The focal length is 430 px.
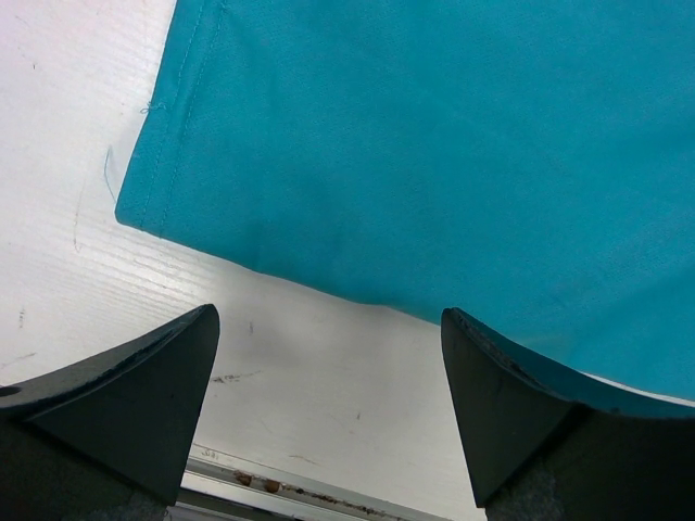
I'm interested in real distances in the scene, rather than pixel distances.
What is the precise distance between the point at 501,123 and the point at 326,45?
0.089m

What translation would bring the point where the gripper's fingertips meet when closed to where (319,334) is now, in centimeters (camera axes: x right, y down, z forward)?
(-0.8, 1.7, 6.1)

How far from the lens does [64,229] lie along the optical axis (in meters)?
0.187

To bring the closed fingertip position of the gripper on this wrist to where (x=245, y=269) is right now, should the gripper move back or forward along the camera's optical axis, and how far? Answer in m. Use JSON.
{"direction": "forward", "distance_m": 0.051}

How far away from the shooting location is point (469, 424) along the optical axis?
115 mm

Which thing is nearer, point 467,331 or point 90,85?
point 467,331

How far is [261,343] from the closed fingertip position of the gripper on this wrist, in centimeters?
7.1

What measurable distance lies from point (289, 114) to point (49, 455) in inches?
6.19

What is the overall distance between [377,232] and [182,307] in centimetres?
9.8

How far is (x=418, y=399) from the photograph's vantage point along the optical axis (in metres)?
0.223

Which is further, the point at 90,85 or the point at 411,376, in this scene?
the point at 411,376

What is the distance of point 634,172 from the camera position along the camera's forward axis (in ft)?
0.703

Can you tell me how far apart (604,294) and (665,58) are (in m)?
0.120

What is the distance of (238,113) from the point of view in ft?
0.607

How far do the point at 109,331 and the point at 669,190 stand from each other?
286mm

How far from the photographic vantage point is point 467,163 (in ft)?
0.668

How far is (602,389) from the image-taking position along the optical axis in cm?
7.8

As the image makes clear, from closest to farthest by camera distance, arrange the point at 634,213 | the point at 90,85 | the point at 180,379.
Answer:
the point at 180,379 < the point at 90,85 < the point at 634,213

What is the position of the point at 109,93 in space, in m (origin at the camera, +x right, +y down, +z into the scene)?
(-0.101, -0.073, 0.180)

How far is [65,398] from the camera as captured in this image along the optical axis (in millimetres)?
71

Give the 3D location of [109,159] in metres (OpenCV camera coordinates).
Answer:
(-0.103, -0.046, 0.185)

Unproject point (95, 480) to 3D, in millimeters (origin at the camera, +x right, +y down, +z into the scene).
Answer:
(-45, 39, 77)

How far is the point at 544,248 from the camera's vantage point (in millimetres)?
214

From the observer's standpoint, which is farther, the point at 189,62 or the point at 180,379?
the point at 189,62

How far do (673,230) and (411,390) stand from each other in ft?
0.524

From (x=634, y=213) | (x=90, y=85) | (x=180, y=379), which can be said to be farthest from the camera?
(x=634, y=213)

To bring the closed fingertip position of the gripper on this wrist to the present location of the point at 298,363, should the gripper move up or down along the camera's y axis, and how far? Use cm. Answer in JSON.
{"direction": "down", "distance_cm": 3.1}
